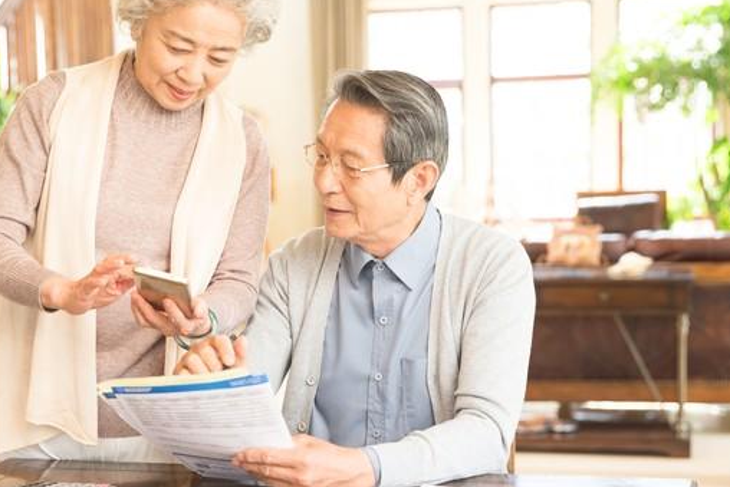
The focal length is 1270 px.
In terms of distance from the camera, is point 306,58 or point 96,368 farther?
point 306,58

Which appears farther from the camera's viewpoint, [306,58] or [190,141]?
[306,58]

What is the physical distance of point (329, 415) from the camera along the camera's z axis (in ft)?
6.97

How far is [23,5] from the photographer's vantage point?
781 centimetres

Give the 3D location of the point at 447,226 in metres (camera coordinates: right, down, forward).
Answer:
(0.14, -0.03, 2.20)

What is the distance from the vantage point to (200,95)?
2.19 metres

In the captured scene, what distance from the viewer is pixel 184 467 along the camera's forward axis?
2011 millimetres

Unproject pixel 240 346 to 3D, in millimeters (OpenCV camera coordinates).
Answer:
(-191, 159, 1944)

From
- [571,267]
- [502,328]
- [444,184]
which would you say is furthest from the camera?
[444,184]

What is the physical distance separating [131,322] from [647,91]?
6.94 m

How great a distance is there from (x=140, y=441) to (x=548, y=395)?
13.8ft

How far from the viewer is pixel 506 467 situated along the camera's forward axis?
2.07 m

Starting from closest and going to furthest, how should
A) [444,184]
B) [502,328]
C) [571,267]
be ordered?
[502,328] → [571,267] → [444,184]

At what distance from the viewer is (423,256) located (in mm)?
2155

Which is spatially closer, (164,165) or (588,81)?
(164,165)

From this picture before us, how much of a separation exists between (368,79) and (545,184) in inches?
366

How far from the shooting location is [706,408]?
7108mm

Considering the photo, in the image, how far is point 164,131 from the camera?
2210 millimetres

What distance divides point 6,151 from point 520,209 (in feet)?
30.5

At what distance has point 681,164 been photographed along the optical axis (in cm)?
1081

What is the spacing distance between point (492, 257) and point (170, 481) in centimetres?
64

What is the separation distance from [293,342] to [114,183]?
408mm

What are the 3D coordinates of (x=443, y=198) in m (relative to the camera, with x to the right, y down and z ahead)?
(0.66, -0.37, 10.71)
